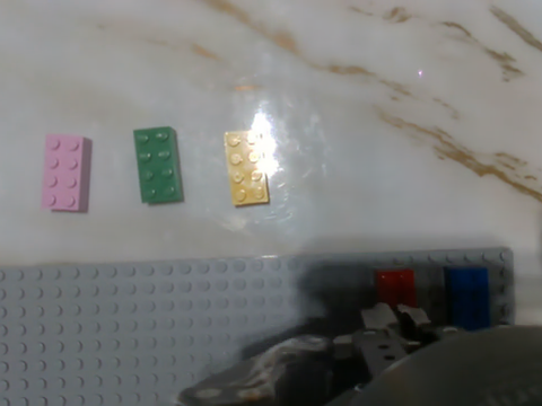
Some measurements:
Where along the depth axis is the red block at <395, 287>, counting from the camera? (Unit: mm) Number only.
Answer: 219
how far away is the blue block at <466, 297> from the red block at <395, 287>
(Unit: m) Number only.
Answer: 0.030
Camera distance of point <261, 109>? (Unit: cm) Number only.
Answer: 23.2
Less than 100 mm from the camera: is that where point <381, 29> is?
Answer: No
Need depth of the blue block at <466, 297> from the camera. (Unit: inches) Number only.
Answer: 8.5
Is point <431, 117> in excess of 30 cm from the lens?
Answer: No
